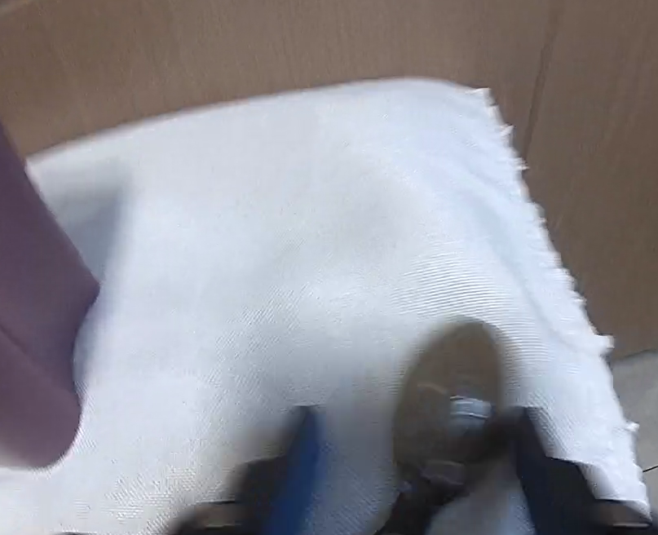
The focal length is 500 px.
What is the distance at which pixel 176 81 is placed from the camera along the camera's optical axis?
22.2 centimetres

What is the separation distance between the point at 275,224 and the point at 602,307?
1.296 ft

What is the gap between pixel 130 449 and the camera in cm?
13.9

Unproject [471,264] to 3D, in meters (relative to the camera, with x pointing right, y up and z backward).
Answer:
(0.045, 0.001, -0.154)

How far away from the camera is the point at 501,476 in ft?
0.369

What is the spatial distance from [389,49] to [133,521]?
8.52 inches

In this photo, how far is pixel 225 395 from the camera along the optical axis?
14.4 centimetres

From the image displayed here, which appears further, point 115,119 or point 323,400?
point 115,119

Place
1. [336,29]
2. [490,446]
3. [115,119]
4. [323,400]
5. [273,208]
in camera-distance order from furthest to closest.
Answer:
[115,119] > [336,29] > [273,208] > [323,400] > [490,446]

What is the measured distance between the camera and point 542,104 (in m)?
0.250

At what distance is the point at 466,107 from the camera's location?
0.208 meters

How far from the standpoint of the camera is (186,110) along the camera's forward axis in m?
0.234

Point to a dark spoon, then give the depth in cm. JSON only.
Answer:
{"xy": [446, 401], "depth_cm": 12.5}

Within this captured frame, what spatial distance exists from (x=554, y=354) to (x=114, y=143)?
8.44 inches

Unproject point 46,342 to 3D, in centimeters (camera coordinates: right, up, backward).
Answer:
(-8.8, -2.2, -13.7)

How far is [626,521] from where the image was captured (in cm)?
6.5

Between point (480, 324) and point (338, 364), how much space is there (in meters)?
0.043

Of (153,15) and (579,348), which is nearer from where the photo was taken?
(579,348)
